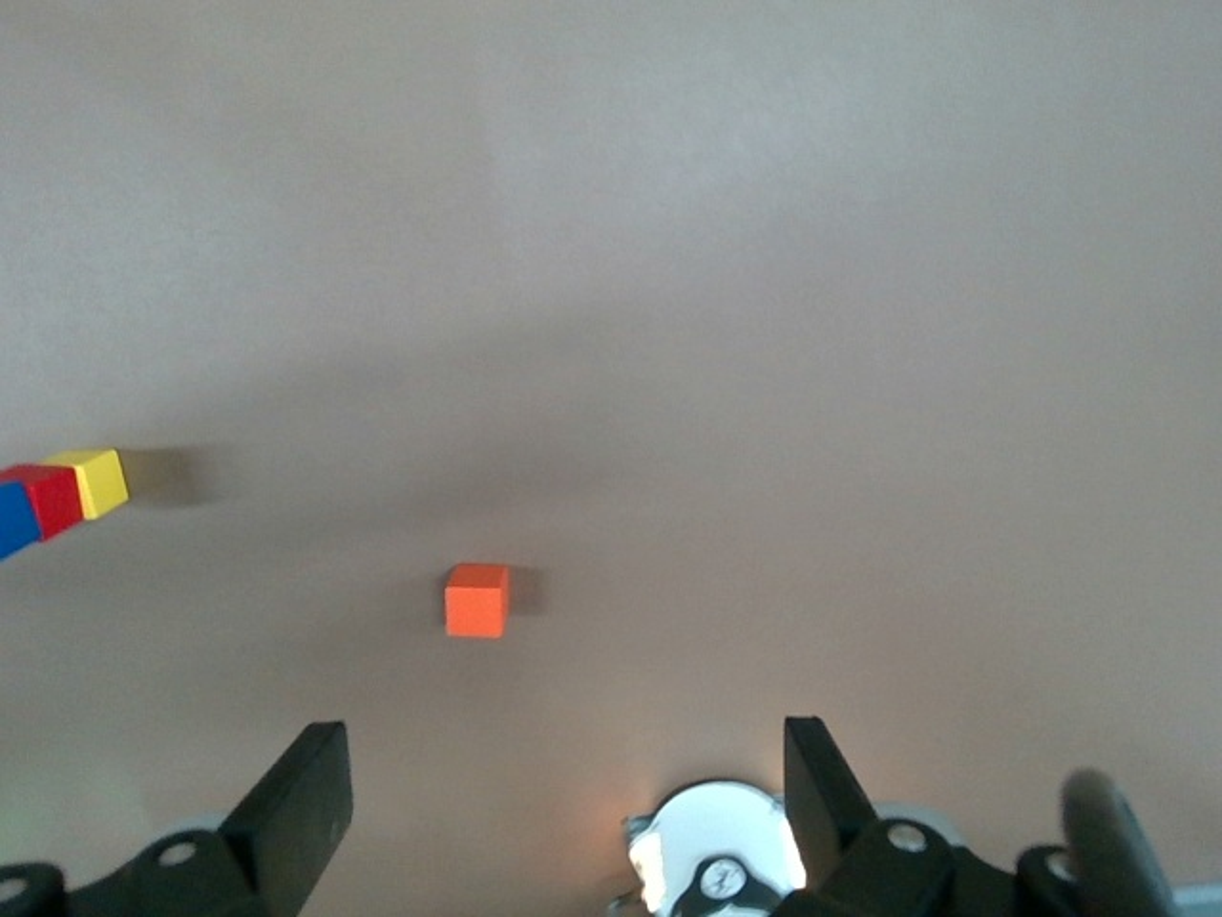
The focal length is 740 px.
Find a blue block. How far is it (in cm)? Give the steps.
Pixel: (20, 526)
Endpoints: (20, 484), (20, 549)
Span in the image = 549 - 484 = 65 px
Physical span ≈ 5.0 cm
Depth = focal length · physical span / span in the image = 740 · 5.0 / 65 = 56.9 cm
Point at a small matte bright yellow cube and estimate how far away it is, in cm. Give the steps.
Pixel: (100, 469)
Endpoints: (75, 451), (109, 510)
Span in the image = √((109 - 75)² + (510 - 451)²) = 68 px
Physical span ≈ 5.9 cm
Depth = focal length · physical span / span in the image = 740 · 5.9 / 68 = 64.2 cm
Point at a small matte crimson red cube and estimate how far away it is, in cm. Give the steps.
Pixel: (52, 491)
Endpoints: (29, 464), (71, 526)
Span in the image = √((71 - 29)² + (526 - 464)²) = 75 px
Physical span ≈ 6.0 cm
Depth = focal length · physical span / span in the image = 740 · 6.0 / 75 = 59.2 cm
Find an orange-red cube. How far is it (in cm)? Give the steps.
Pixel: (478, 591)
Endpoints: (477, 564), (477, 637)
Span in the image = 637 - 564 = 73 px
Physical span ≈ 6.6 cm
Depth = focal length · physical span / span in the image = 740 · 6.6 / 73 = 66.9 cm
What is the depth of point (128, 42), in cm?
56.6
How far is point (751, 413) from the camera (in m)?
0.66
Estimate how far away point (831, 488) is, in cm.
67.6
